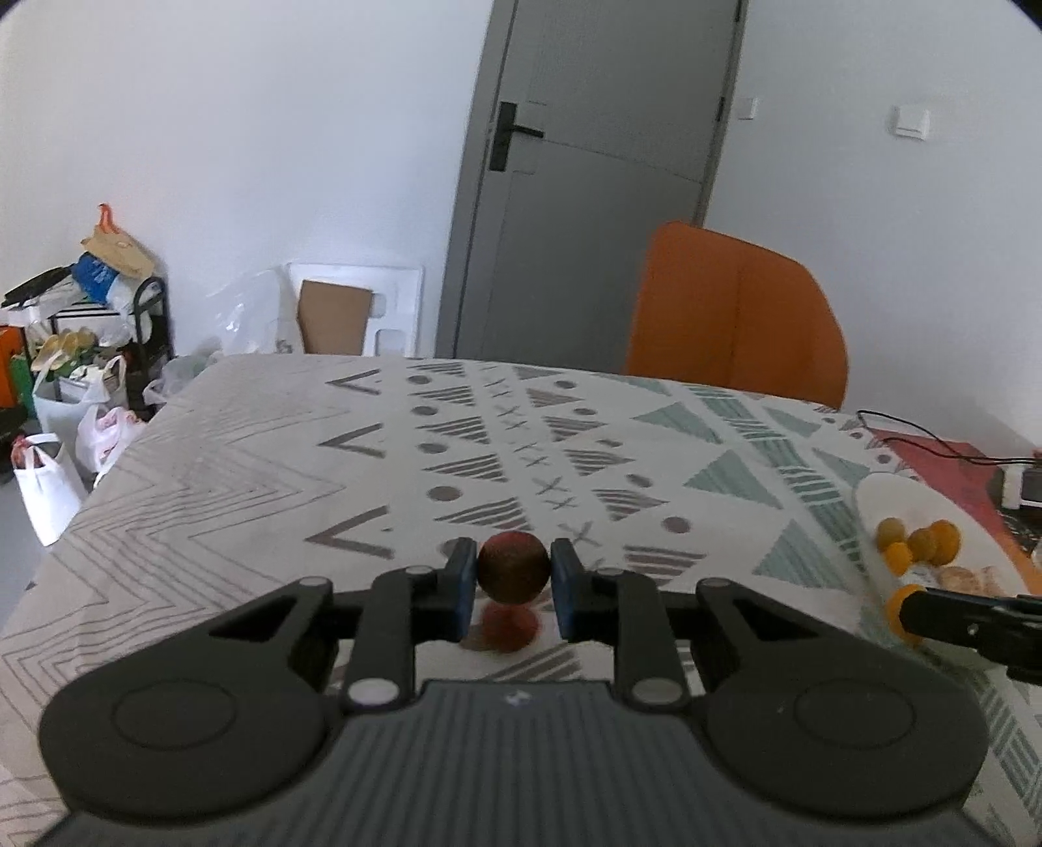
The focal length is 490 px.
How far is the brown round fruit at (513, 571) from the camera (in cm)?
14.3
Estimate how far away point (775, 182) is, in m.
1.189
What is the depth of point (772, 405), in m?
0.487
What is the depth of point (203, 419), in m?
0.285
